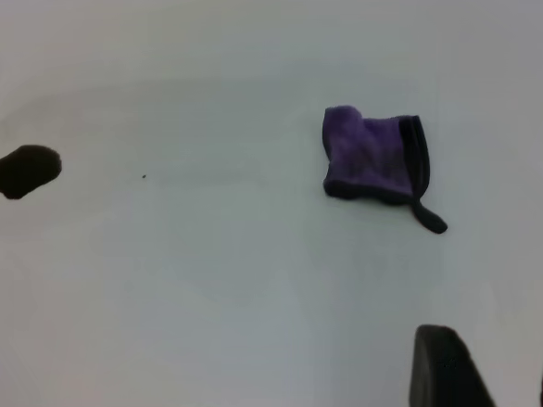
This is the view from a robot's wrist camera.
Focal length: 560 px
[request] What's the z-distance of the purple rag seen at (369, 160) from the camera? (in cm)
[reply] Roughly 57.1 centimetres.
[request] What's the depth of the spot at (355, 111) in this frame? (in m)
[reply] Its depth is about 0.600 metres.
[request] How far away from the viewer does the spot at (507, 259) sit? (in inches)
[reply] Maybe 20.6 inches.
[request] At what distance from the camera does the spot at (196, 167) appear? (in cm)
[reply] Estimated at 60.4 centimetres.
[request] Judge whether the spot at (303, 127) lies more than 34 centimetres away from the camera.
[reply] Yes
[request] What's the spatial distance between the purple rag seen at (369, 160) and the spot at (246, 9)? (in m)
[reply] Roughly 0.299 metres.
